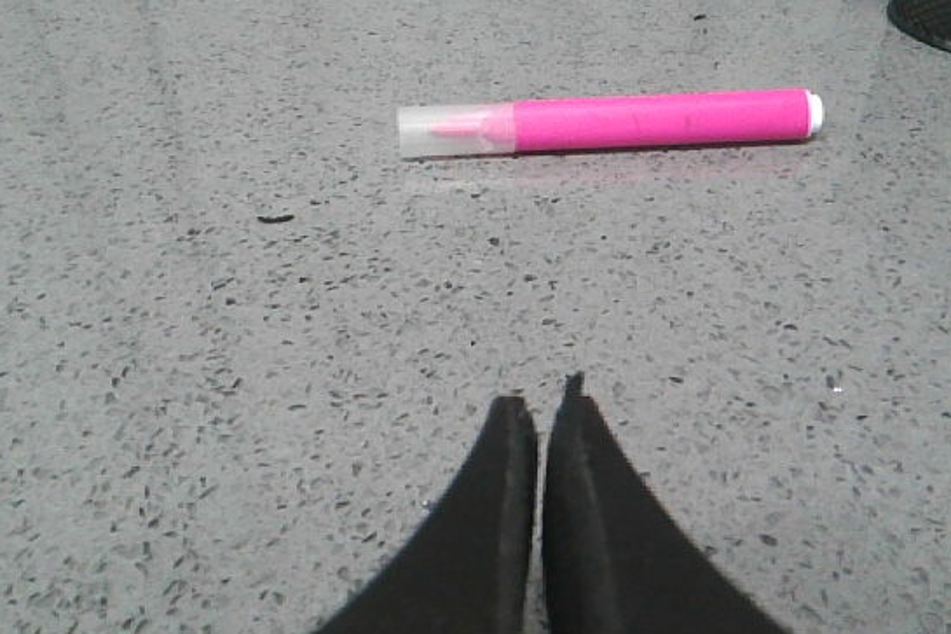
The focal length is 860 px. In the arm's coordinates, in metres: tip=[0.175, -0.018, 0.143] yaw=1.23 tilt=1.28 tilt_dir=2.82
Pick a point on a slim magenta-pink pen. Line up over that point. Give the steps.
Slim magenta-pink pen: at (644, 121)
Going straight down, the gripper lands at: (550, 623)
Offset right in the image ≈ 0.030 m
Offset up in the image ≈ 0.154 m
Image right, in the arm's axes = (cos(yaw), sin(yaw)) = (cos(1.23), sin(1.23)) = (0.334, 0.942)
Image up, in the arm's axes = (-sin(yaw), cos(yaw)) = (-0.942, 0.334)
Move = offset right × image right + offset up × image up = 0.030 × (0.334, 0.942) + 0.154 × (-0.942, 0.334) = (-0.135, 0.080) m
New position = tip + move = (0.175, -0.018) + (-0.135, 0.080) = (0.040, 0.062) m
Length of the move = √((-0.135)² + 0.080²) = 0.157 m
Lined up before the move (within 0.02 m)? 0.157 ≥ 0.02, so no
